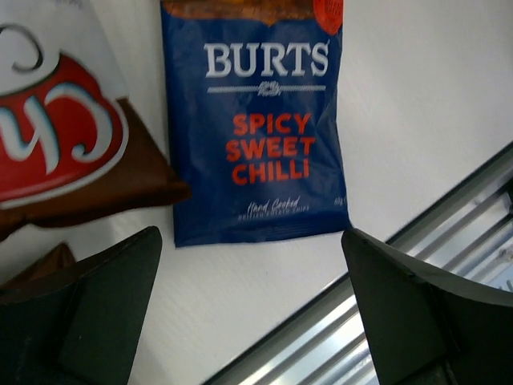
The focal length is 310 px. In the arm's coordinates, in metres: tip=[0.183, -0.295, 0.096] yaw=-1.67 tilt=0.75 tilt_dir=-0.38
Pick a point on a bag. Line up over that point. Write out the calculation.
Bag: pixel (252, 66)
Where the gripper would land: (229, 208)
Error right in the picture ~ 0.012 m
Error up in the picture ~ 0.092 m
Picture right, in the arm's axes = (cos(yaw), sin(yaw)) = (cos(-1.67), sin(-1.67)) = (-0.099, -0.995)
Picture up, in the arm's axes = (-sin(yaw), cos(yaw)) = (0.995, -0.099)
Move = error right * picture right + error up * picture up = 0.012 * (-0.099, -0.995) + 0.092 * (0.995, -0.099) = (0.090, -0.021) m
Target = tip + move = (0.183, -0.295) + (0.090, -0.021) = (0.273, -0.316) m
Length of the move = sqrt(0.090**2 + (-0.021)**2) = 0.092 m
Lined up before moving (within 0.02 m)? 0.092 >= 0.02, so no
